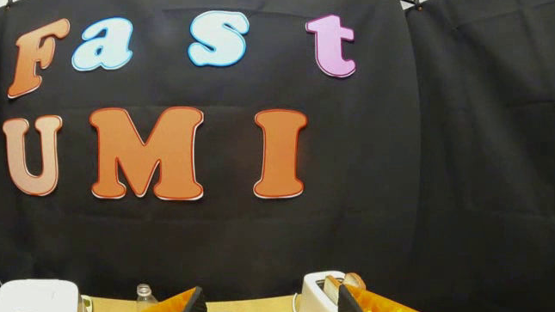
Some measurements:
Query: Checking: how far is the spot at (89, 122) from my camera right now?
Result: About 70 cm from the camera.
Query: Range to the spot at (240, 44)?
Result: Roughly 81 cm from the viewpoint.
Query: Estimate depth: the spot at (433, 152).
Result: It's 88 cm away.
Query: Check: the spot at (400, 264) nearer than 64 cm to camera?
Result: no
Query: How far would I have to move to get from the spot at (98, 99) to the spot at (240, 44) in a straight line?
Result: My estimate is 49 cm.
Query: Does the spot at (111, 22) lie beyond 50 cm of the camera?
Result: yes
